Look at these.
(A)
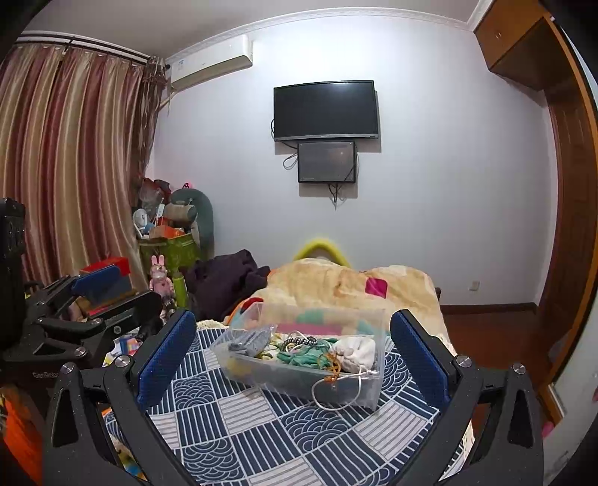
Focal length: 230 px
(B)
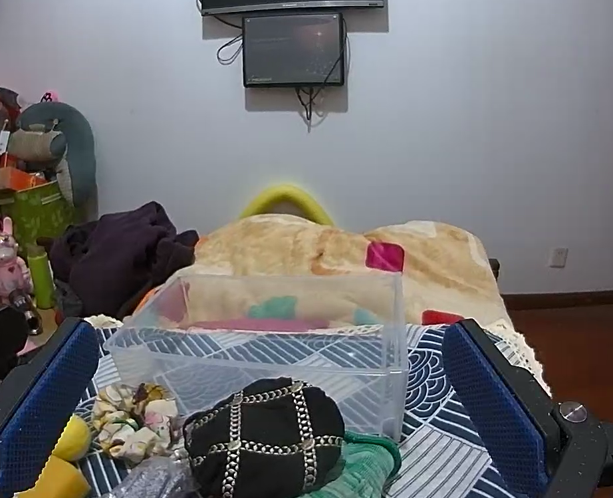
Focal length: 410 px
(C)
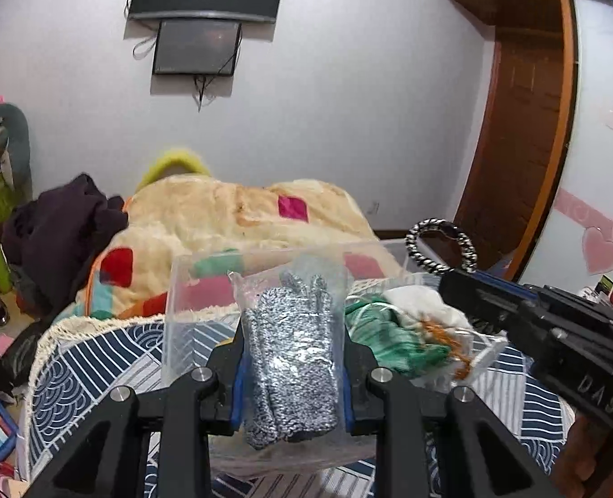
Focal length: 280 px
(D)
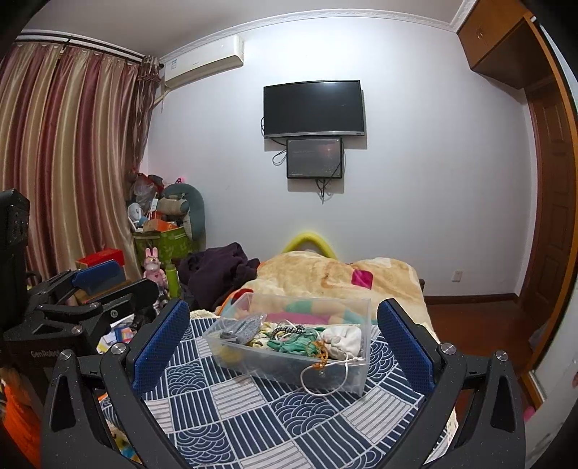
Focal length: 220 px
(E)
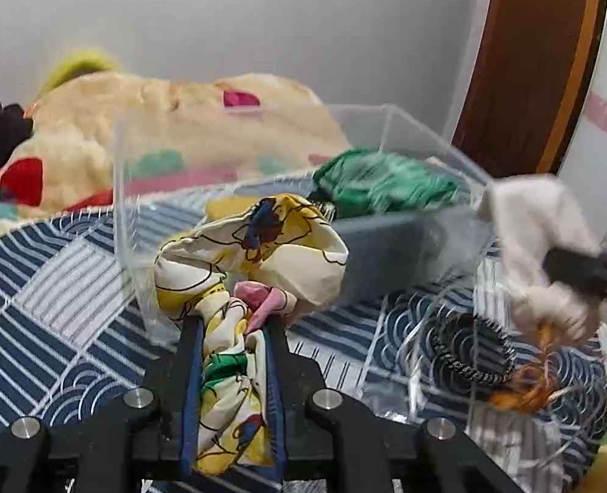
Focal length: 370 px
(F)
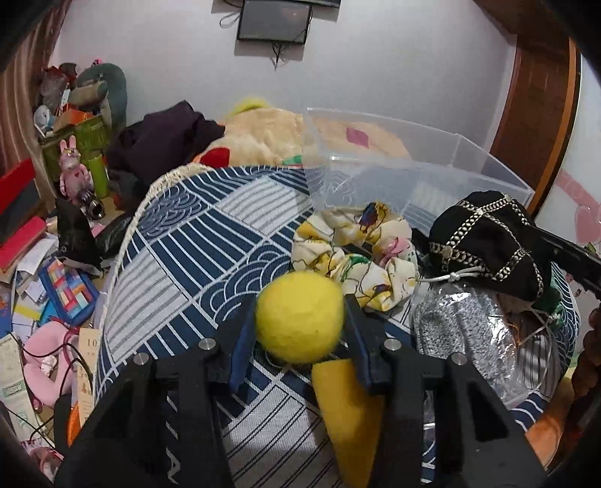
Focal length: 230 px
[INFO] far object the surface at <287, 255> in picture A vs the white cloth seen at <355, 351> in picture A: The surface at <287, 255> in picture A.
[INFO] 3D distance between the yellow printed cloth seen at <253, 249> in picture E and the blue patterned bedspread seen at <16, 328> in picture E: 0.17 m.
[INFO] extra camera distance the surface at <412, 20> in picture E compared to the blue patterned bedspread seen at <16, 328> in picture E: 1.48 m.
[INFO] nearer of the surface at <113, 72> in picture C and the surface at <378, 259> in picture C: The surface at <378, 259> in picture C.
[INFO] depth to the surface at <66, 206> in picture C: 0.42 m.
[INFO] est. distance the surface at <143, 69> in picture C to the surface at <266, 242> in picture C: 1.14 m.
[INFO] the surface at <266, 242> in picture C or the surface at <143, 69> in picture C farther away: The surface at <143, 69> in picture C.
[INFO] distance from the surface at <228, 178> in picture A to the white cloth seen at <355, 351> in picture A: 1.70 m.
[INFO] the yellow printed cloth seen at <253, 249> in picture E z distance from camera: 0.12 m.
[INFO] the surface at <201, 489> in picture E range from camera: 0.14 m.
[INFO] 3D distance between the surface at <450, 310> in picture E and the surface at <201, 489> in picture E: 0.20 m.
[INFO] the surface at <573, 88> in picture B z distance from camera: 1.38 m.
